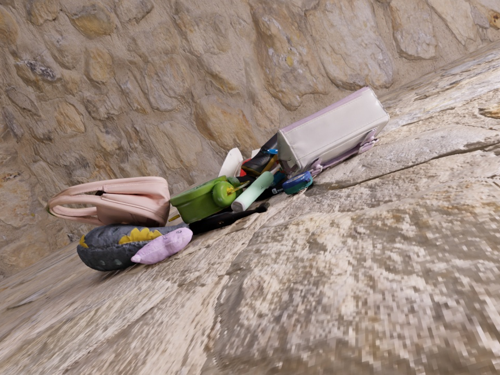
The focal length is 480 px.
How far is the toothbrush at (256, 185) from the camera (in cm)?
92.4
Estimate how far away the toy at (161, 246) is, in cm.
82.2
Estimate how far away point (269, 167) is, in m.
1.156
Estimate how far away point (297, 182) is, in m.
0.824
